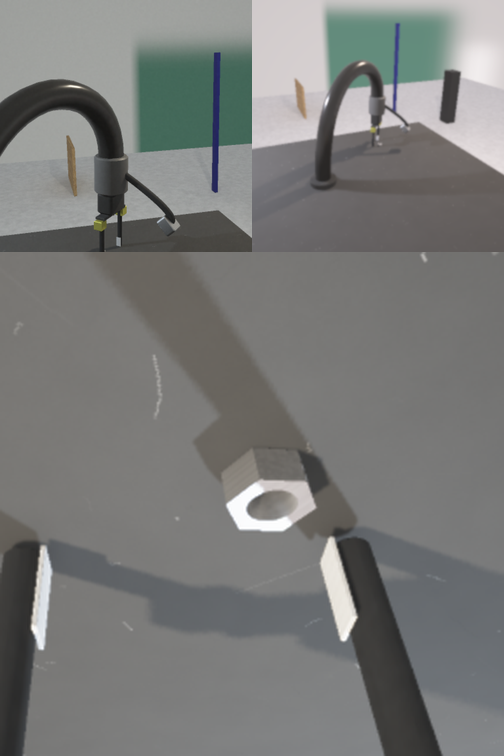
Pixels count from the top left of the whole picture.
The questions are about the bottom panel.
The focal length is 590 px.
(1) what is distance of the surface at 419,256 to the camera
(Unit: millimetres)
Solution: approximately 90 millimetres
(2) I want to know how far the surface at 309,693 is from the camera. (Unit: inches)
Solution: approximately 9.2 inches
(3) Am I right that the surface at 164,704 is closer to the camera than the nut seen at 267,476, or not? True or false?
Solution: false
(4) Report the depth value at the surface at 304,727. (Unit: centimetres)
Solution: approximately 26.5 centimetres
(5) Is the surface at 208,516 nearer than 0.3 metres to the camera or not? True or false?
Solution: true
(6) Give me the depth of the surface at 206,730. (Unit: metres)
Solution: approximately 0.255 metres
